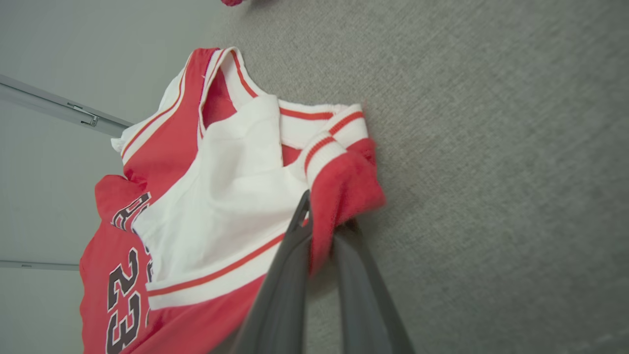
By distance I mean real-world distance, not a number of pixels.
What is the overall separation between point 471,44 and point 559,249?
0.231 feet

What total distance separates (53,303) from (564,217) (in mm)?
1620

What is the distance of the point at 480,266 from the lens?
0.255 ft

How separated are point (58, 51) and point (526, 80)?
33.80 inches

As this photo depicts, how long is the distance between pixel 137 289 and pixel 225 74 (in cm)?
19.6

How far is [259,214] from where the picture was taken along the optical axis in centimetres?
12.0

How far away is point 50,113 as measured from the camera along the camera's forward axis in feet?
2.058

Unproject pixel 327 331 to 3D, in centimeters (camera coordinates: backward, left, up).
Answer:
(-10.9, -0.7, -7.1)

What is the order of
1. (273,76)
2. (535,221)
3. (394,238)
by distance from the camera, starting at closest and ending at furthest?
(535,221) < (394,238) < (273,76)

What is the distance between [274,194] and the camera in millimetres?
119

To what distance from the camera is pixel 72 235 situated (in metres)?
0.980

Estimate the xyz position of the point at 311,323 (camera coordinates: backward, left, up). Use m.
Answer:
(-0.113, 0.000, -0.070)

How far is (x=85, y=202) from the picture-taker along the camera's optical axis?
885 millimetres

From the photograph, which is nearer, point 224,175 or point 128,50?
point 224,175

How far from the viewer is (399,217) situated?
9.3cm

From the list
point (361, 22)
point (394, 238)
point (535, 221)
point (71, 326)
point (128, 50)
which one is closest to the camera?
point (535, 221)

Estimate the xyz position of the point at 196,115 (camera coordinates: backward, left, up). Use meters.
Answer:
(-0.196, 0.093, 0.048)

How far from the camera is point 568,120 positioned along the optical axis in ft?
0.216

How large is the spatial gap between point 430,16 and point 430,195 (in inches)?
2.84

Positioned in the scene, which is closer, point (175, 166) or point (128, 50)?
point (175, 166)

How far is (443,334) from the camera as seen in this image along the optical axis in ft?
0.277

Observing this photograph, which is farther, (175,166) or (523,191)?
(175,166)

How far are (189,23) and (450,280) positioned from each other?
2.422ft
